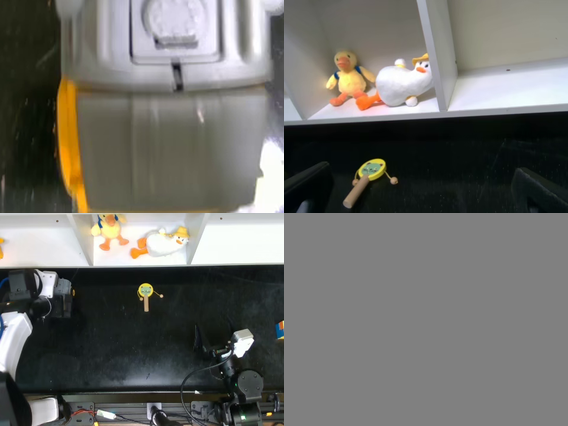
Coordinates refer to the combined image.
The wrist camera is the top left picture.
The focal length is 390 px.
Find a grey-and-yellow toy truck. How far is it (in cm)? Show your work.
Position in the image: (163, 31)
Endpoints: (61, 35), (270, 35)
Span in the image = 270 − 61 = 209 px
Physical span ≈ 4.2 cm
Distance from the camera = focal length × physical span / span in the image = 390 × 4.2 / 209 = 7.8 cm
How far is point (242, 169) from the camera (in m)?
0.078
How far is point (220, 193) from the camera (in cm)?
7.8
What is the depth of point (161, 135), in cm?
7.4
